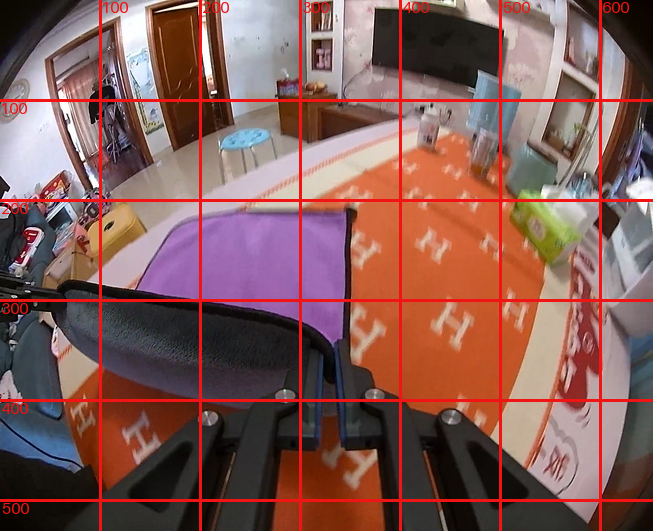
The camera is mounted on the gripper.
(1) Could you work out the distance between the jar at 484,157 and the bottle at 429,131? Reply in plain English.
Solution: A straight line from the jar at 484,157 to the bottle at 429,131 would be 15.5 centimeters long.
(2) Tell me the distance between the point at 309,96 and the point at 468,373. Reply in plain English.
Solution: The distance of the point at 309,96 from the point at 468,373 is about 243.1 centimeters.
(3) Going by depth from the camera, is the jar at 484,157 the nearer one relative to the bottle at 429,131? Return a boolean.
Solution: True
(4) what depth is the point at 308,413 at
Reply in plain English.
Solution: From the lens, the point at 308,413 is about 7.3 centimeters away.
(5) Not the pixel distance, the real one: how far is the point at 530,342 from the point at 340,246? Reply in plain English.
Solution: Taking depth into account, the point at 530,342 and the point at 340,246 are 27.9 centimeters apart.
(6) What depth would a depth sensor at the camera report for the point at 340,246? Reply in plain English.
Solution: The depth of the point at 340,246 is 31.0 centimeters.
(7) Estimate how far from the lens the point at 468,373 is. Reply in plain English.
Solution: Relative to the camera, the point at 468,373 sits at a depth of 21.7 centimeters.
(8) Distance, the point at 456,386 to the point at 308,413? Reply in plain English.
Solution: From the point at 456,386 to the point at 308,413 it is 20.2 centimeters.
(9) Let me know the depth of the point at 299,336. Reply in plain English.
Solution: Seen from the camera, the point at 299,336 lies at a depth of 12.9 centimeters.
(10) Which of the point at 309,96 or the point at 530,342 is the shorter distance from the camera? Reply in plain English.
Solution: Of the point at 309,96 and the point at 530,342, the shallower in depth is the point at 530,342.
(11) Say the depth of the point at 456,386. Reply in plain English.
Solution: The camera's distance to the point at 456,386 comes out to 21.0 centimeters.
